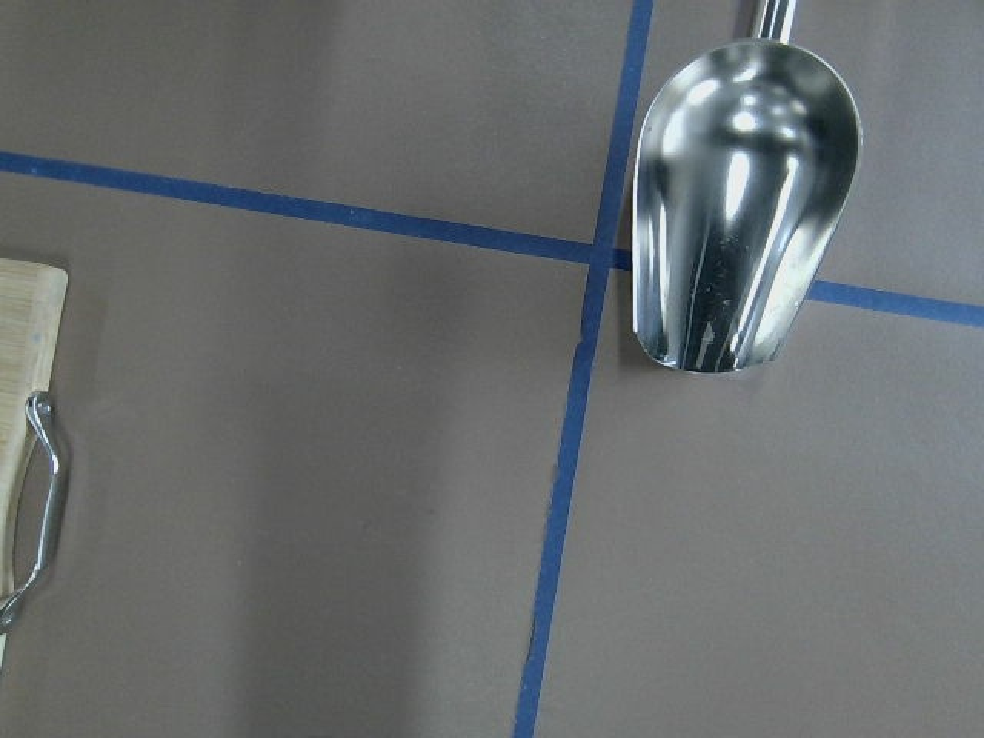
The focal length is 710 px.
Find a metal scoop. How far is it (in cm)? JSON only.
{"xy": [744, 216], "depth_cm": 31.3}
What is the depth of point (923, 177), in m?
0.343
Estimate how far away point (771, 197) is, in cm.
31.2
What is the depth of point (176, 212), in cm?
34.8
